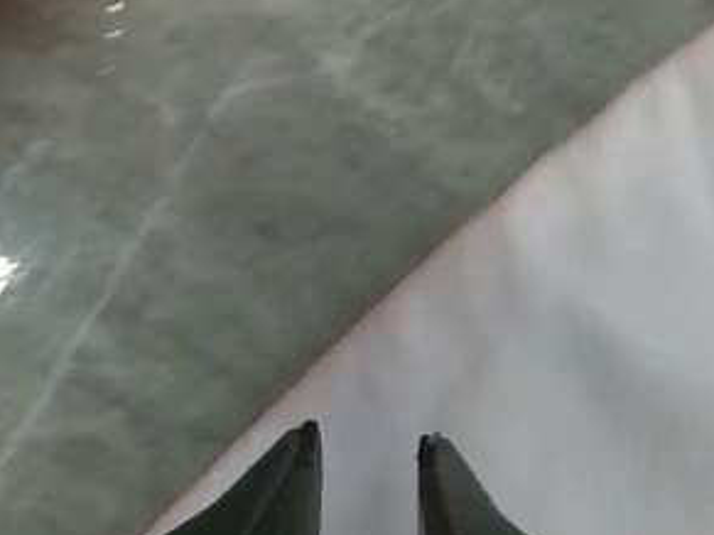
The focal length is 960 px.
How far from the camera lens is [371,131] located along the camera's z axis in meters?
0.173

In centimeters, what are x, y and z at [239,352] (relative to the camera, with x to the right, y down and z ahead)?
(-2.1, 1.6, 17.7)

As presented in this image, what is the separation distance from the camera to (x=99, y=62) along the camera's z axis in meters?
0.163

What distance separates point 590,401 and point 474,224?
4.3cm

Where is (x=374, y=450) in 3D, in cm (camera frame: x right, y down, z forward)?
(0.4, 3.6, 18.5)

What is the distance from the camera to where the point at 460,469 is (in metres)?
0.123

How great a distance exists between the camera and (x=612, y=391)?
0.617 feet

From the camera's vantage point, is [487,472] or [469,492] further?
[487,472]

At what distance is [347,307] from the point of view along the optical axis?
0.179m

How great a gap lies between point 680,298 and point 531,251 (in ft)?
0.106

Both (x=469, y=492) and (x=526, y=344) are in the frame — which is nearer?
(x=469, y=492)

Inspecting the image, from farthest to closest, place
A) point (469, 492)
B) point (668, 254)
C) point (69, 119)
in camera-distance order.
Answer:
1. point (668, 254)
2. point (69, 119)
3. point (469, 492)

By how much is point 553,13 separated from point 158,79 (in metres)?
0.070

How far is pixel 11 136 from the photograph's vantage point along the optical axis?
0.163 m

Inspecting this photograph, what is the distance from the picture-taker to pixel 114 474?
0.583 feet

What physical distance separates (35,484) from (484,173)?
10.0 cm

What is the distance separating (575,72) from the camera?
6.96 inches

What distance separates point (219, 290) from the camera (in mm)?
174

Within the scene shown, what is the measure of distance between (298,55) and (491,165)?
0.132 feet

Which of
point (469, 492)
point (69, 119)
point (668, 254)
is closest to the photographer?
point (469, 492)

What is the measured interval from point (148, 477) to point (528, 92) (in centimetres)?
10.0

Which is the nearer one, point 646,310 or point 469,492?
point 469,492

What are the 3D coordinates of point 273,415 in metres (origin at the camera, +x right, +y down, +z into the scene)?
(-0.015, 0.028, 0.180)
